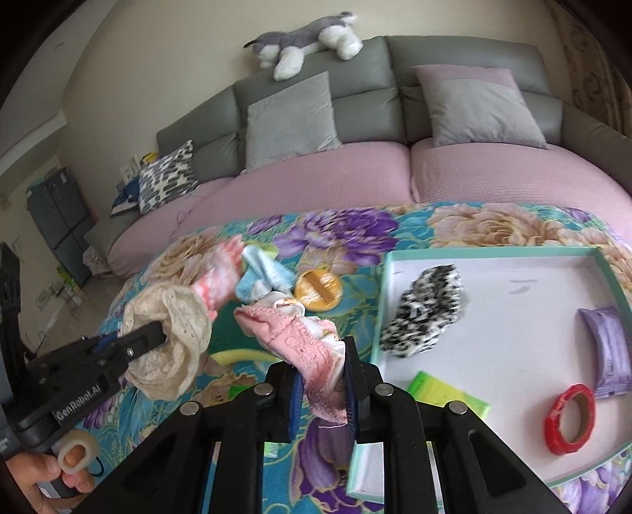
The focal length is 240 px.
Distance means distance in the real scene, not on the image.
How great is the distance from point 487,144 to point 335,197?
1.635 feet

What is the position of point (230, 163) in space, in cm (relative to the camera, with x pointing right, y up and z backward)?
(-45.2, 58.4, -107.1)

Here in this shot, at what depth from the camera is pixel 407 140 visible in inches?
31.05

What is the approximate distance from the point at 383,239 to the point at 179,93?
70.72 inches

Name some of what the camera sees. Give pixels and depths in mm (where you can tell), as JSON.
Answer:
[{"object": "pink lace scrunchie", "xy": [296, 339]}, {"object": "teal-rimmed tray", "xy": [389, 260], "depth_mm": 249}, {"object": "red tape roll", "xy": [569, 419]}, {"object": "light blue cloth", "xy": [262, 276]}, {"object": "purple packet", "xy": [606, 356]}, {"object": "black-and-white scrunchie", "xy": [422, 312], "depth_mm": 186}]

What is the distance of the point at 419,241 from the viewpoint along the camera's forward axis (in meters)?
0.295

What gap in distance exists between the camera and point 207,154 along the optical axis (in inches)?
42.50

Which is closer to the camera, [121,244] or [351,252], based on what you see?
[351,252]

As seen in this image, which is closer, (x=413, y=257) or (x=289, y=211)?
(x=413, y=257)

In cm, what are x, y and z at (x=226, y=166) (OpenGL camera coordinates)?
(-48.0, 57.5, -107.9)

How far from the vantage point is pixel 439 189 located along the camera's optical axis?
423 mm

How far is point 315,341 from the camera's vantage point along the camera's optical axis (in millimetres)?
94

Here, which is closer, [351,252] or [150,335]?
[150,335]

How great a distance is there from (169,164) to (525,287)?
1484 millimetres

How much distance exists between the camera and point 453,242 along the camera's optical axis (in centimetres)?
27.6

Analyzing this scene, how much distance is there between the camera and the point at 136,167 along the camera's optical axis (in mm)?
1397

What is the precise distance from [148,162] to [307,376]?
85.02 inches

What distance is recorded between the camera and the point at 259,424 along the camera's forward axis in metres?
0.063
